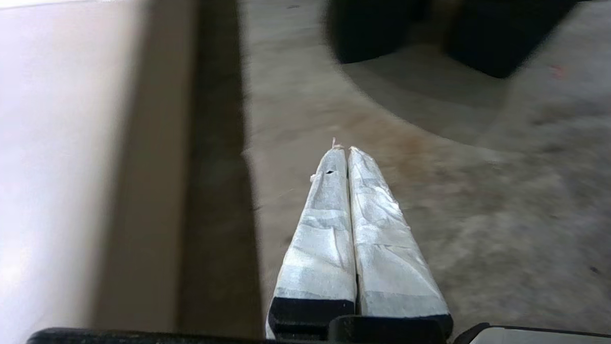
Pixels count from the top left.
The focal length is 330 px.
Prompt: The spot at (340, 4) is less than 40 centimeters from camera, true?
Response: no

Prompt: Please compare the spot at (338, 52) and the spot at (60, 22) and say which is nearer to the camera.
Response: the spot at (60, 22)

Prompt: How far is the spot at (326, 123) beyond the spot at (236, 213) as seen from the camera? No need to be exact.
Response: 16 centimeters

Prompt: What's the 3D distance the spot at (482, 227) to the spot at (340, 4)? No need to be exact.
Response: 68 centimeters

